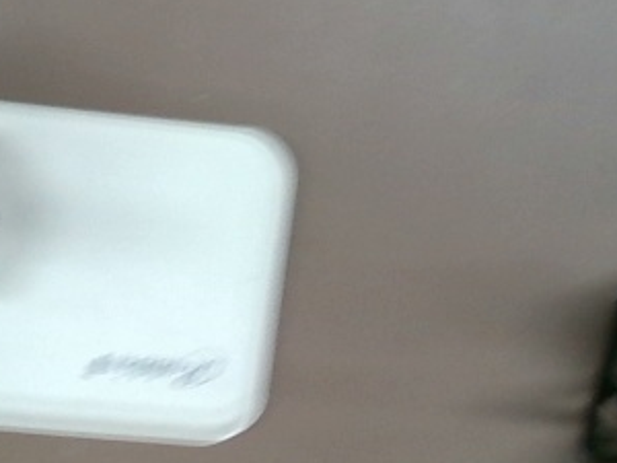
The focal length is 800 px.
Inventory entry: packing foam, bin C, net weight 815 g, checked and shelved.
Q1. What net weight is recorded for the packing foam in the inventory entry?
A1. 815 g

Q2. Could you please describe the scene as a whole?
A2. The image shows a blurred view of a plain brownish-grey surface. A white object with rounded corners and an illegible dark marking extends in from the left, while part of a dark object appears at the lower right edge.

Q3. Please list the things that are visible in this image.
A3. A white object with rounded corners and a dark grey marking, a brownish-grey surface, and part of a dark object at the right edge are visible.

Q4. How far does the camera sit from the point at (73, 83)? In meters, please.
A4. 0.486 m

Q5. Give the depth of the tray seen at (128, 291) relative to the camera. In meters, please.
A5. 0.530 m

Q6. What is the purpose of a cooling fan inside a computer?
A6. A cooling fan moves air through the computer to carry heat away from its components and prevent overheating.

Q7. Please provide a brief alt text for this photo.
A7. Blurry white object on a brownish surface

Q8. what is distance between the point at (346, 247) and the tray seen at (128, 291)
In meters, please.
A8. 0.150 m

